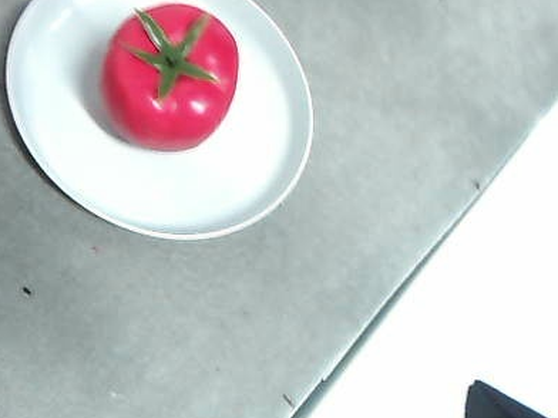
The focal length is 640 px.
I'm about to grab the tomato. How wide is it? Reply in plain English.
Answer:
My estimate is 0.070 meters.
From the camera, how far is the tomato? Reply in plain English.
Answer:
Approximately 0.339 meters.
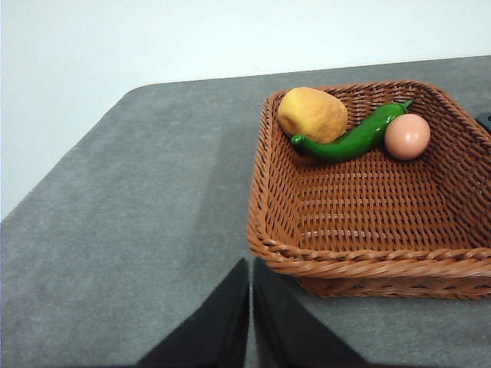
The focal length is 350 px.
I'm about to grab the small pinkish egg. How wide is it? Reply in plain English.
Answer:
My estimate is 0.042 meters.
From the camera, how far is the small pinkish egg? Reply in plain English.
Answer:
Approximately 0.346 meters.
